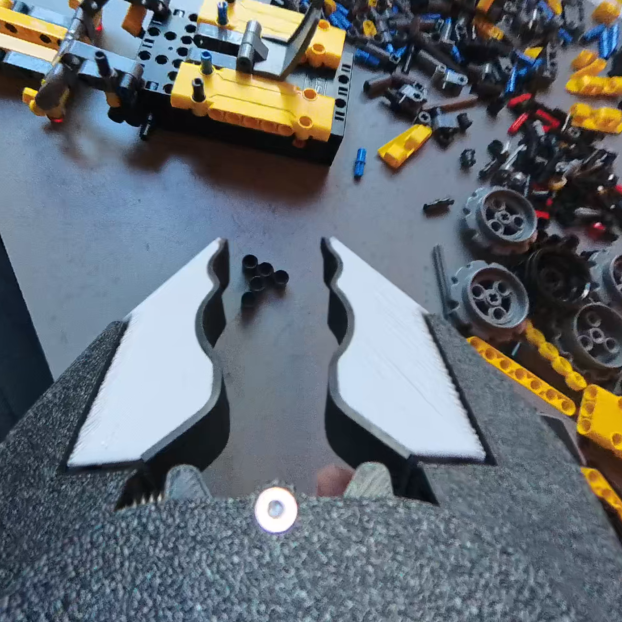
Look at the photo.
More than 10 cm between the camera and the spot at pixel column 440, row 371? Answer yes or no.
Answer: No.
